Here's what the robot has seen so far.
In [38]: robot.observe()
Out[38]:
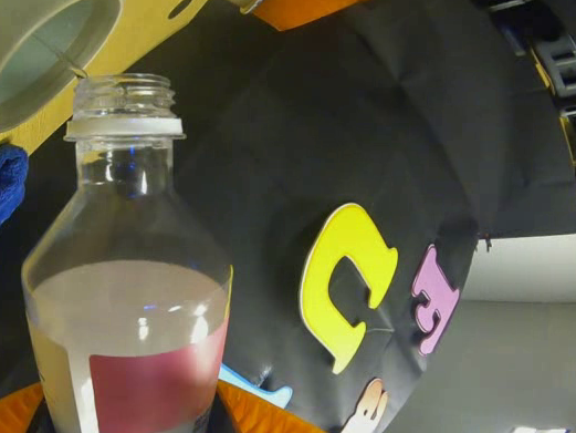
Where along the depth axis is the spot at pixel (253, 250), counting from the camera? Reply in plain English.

The z-distance from the camera to the spot at pixel (253, 250) is 55.3 centimetres.

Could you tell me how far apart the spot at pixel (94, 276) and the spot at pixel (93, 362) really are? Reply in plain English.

The actual distance between the spot at pixel (94, 276) and the spot at pixel (93, 362) is close to 2.4 centimetres.

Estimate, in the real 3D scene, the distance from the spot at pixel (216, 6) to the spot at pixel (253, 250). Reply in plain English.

As the crow flies, the spot at pixel (216, 6) to the spot at pixel (253, 250) is 47.5 centimetres.

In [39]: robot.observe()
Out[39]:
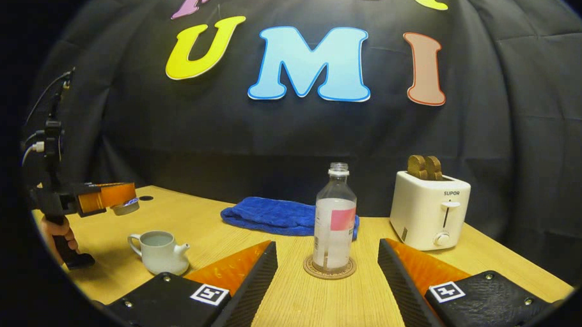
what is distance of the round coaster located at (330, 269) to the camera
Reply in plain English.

The camera is separated from the round coaster located at (330, 269) by 27.4 centimetres.

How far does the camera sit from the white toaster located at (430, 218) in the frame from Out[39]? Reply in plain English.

By my estimate, the white toaster located at (430, 218) in the frame from Out[39] is 28.9 centimetres from the camera.

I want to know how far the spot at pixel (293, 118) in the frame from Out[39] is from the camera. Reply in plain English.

The spot at pixel (293, 118) in the frame from Out[39] is at a depth of 55.2 centimetres.

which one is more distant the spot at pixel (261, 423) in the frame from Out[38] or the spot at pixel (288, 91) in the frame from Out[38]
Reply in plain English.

Comparing how far the spot at pixel (261, 423) in the frame from Out[38] and the spot at pixel (288, 91) in the frame from Out[38] are from the camera, the farther is the spot at pixel (288, 91) in the frame from Out[38].

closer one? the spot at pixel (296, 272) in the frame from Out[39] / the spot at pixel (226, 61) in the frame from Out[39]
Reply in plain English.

Of the spot at pixel (296, 272) in the frame from Out[39] and the spot at pixel (226, 61) in the frame from Out[39], nearest the camera position is the spot at pixel (296, 272) in the frame from Out[39].

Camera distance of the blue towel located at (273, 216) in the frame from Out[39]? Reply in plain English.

Seen from the camera, the blue towel located at (273, 216) in the frame from Out[39] lies at a depth of 46.9 centimetres.

